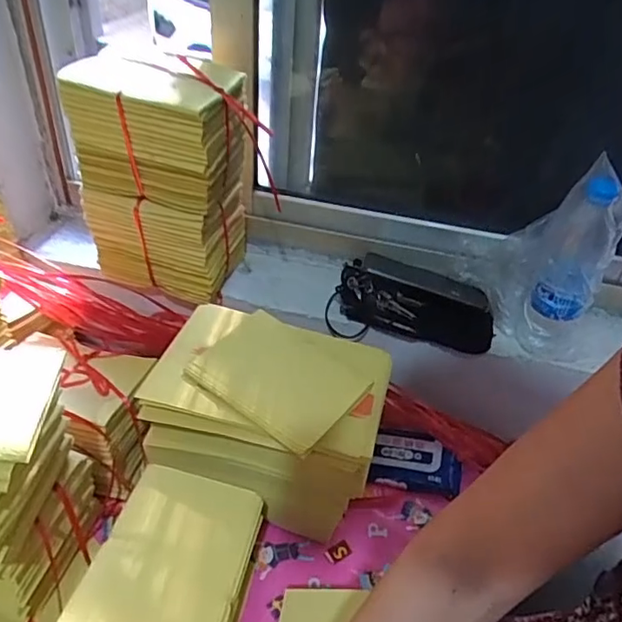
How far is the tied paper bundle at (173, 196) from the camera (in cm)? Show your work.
Edges: (144, 57), (192, 302)
Actual size: about 31.6 cm
Size in the image = sqrt((192 - 144)^2 + (302 - 57)^2) = 250 px
Focal length: about 560 px
Distance from the camera = focal length * actual size / size in the image = 560 * 31.6 / 250 = 70.8 cm
